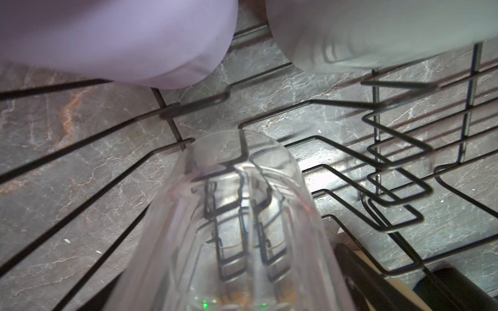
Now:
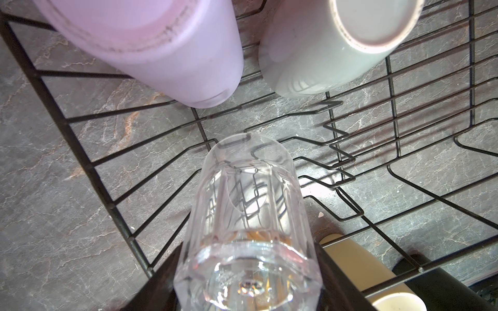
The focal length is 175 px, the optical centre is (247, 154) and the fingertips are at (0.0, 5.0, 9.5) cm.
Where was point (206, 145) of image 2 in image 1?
[181, 147]
